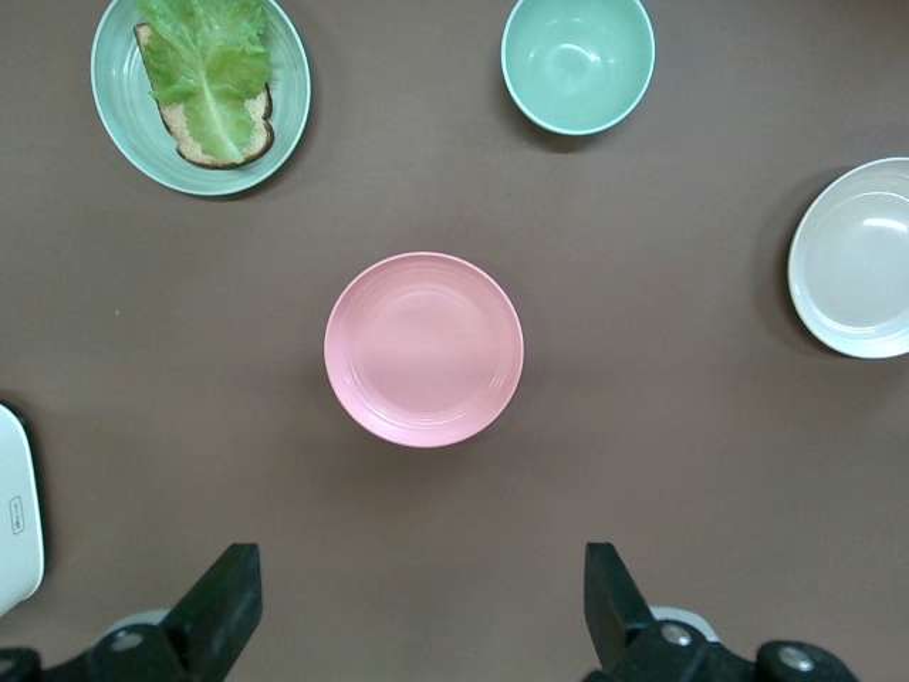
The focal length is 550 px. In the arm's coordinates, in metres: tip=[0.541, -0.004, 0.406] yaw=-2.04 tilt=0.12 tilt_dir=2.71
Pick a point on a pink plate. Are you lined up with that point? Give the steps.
Pink plate: pixel (423, 341)
Where the gripper would land: (447, 327)
Error right in the picture ≈ -0.024 m
Error up in the picture ≈ -0.015 m
Picture right, in the arm's axes = (cos(yaw), sin(yaw)) = (cos(-2.04), sin(-2.04)) = (-0.452, -0.892)
Picture up, in the arm's axes = (-sin(yaw), cos(yaw)) = (0.892, -0.452)
Move = error right × picture right + error up × picture up = -0.024 × (-0.452, -0.892) + (-0.015) × (0.892, -0.452) = (-0.003, 0.028) m
Goal = tip + move = (0.541, -0.004) + (-0.003, 0.028) = (0.538, 0.024) m
Distance to move = √((-0.003)² + 0.028²) = 0.028 m
Lined up (within 0.02 m)? 0.028 ≥ 0.02, so no
